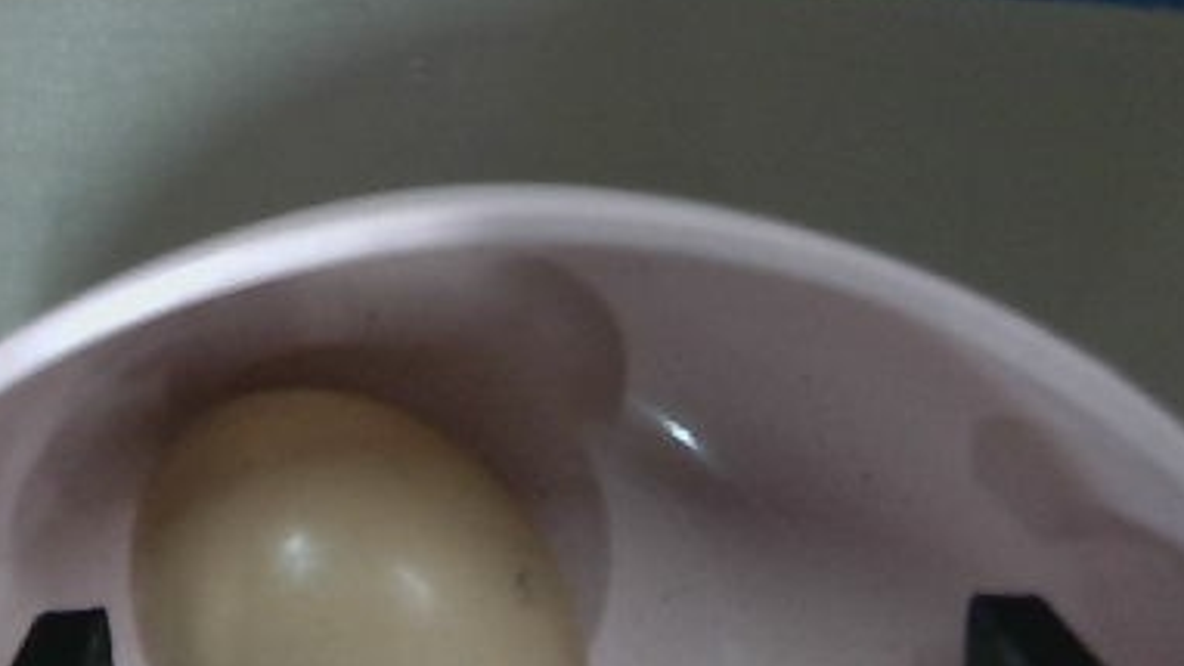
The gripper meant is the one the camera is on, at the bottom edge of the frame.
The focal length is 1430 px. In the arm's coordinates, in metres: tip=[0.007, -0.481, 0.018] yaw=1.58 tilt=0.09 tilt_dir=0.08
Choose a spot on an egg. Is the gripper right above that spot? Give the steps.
Egg: at (357, 621)
Spot straight below the gripper: (528, 646)
Offset right in the picture ≈ -0.018 m
Offset up in the picture ≈ 0.007 m
Picture right, in the arm's axes = (cos(yaw), sin(yaw)) = (cos(1.58), sin(1.58)) = (-0.009, 1.000)
Picture up, in the arm's axes = (-sin(yaw), cos(yaw)) = (-1.000, -0.009)
Move = offset right * picture right + offset up * picture up = -0.018 * (-0.009, 1.000) + 0.007 * (-1.000, -0.009) = (-0.007, -0.018) m
Target = tip + move = (0.007, -0.481) + (-0.007, -0.018) = (0.000, -0.499) m
Distance to move = sqrt((-0.007)^2 + (-0.018)^2) = 0.019 m
Lined up (within 0.02 m)? 0.019 < 0.02, so yes
